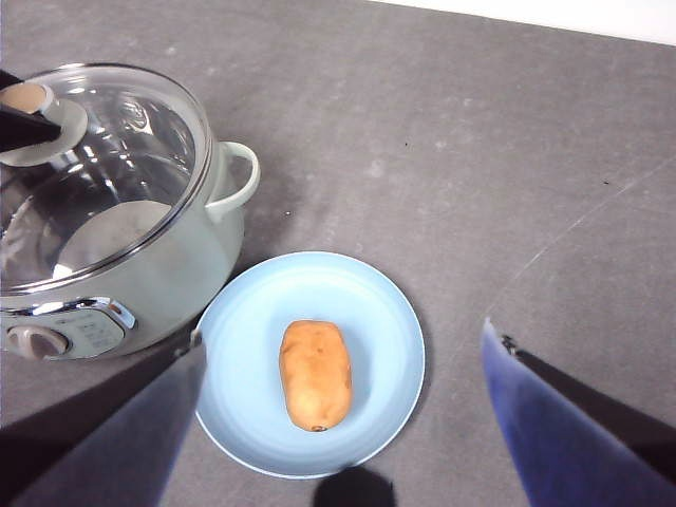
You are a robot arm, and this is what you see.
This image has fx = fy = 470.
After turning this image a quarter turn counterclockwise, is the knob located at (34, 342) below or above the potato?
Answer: Below.
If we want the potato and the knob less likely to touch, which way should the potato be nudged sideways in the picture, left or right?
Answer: Right.
